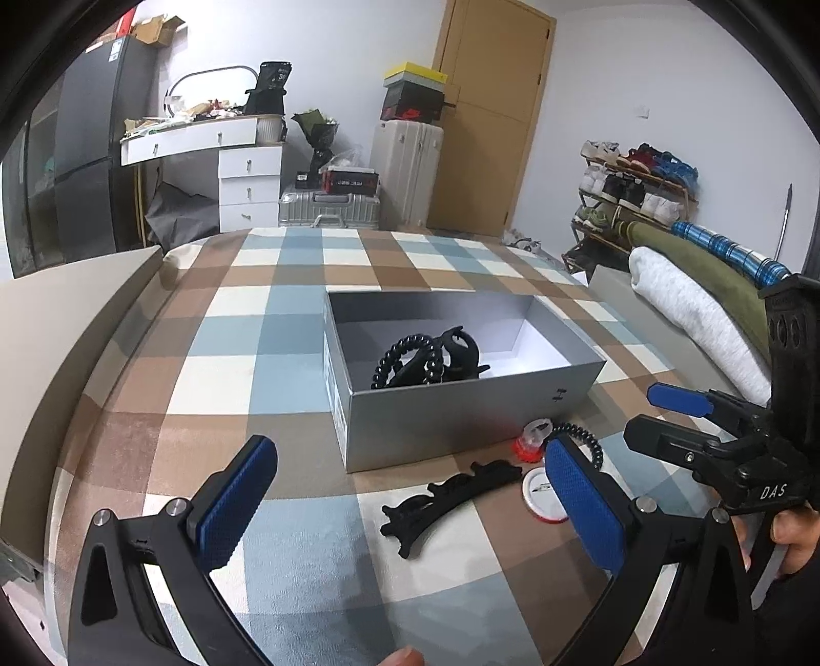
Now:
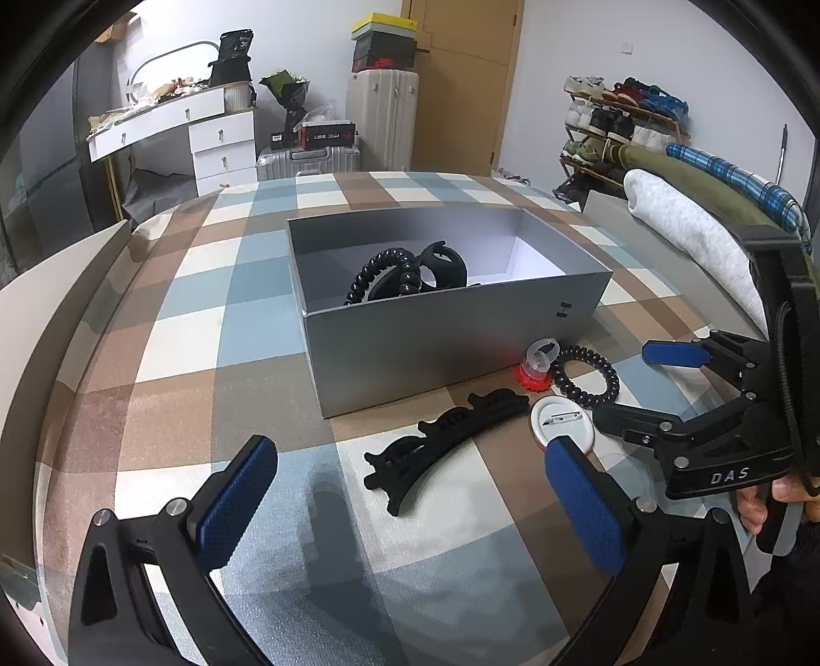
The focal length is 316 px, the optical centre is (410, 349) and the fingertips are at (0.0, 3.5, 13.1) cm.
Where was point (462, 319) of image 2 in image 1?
[473, 403]
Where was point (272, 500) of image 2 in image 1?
[299, 537]
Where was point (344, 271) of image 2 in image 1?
[373, 343]
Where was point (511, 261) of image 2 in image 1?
[518, 340]
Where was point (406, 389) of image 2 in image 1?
[419, 454]
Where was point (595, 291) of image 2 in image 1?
[589, 377]
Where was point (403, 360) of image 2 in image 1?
[419, 432]
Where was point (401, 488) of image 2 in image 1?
[411, 536]
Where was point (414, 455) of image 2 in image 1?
[423, 510]
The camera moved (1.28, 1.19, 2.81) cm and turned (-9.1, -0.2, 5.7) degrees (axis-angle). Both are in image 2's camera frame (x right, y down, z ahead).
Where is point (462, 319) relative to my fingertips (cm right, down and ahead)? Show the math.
Match in image 1: (473, 403)
Lens distortion: small
Corrected for the turn = (473, 403) rotated by (9.1, 0.2, -5.7) degrees = (476, 346)
Disparity in y = 346 - 319 = 27 px
Pixels from centre = 346 - 349 = -3 px
Depth = (focal length · move down - pixels from centre · move ahead) / disparity = (316 · 1.19 - (-3) · 2.81) / 27 = (376.04 - (-8.43)) / 27 = 384.47 / 27 = 14.2 cm
Right of the camera = (x - centre x) · depth / focal length = (462 - 410) · 14.2 / 316 = 2.3 cm
Down from the camera = (y - centre y) · depth / focal length = (319 - 349) · 14.2 / 316 = -1.3 cm
From the fingertips = (right, down, depth) - fingertips = (2.3, -1.3, 14.2) - (0.0, 3.5, 13.1) = (2.3, -4.8, 1.1) cm
Between the fingers? no
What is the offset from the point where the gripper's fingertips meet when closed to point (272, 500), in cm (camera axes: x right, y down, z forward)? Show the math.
Match in image 1: (299, 537)
Lens distortion: significant, but it mostly cancels in the depth
Corrected for the turn = (299, 537) rotated by (9.1, 0.2, -5.7) degrees = (324, 483)
Disparity in x = 324 - 272 = 52 px
Pixels from centre = 324 - 410 = -86 px
Depth = (focal length · move right - pixels from centre · move ahead) / disparity = (316 · 1.28 - (-86) · 2.81) / 52 = (404.48 - (-241.66)) / 52 = 646.14 / 52 = 12.4 cm
Right of the camera ≈ -6.3 cm
Down from the camera ≈ 7.0 cm
From the fingertips = (right, down, depth) - fingertips = (-6.3, 7.0, 12.4) - (0.0, 3.5, 13.1) = (-6.3, 3.5, -0.7) cm
Between the fingers? no
